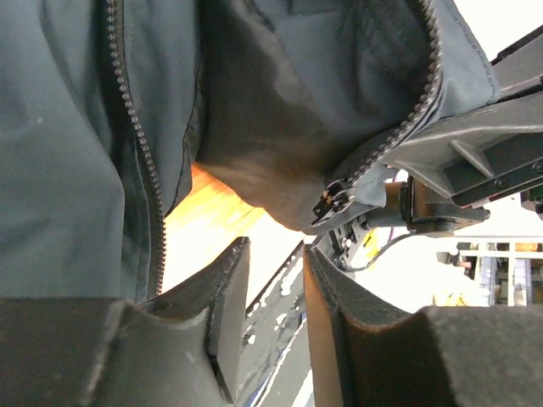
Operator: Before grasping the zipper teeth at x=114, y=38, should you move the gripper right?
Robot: no
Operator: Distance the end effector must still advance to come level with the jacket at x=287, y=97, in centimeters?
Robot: 5.4 cm
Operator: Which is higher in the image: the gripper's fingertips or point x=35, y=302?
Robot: the gripper's fingertips
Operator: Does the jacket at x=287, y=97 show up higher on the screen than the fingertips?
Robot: yes
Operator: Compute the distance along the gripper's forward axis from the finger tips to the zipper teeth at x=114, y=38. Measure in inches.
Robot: 2.8 in
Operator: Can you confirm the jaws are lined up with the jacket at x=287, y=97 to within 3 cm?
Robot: no
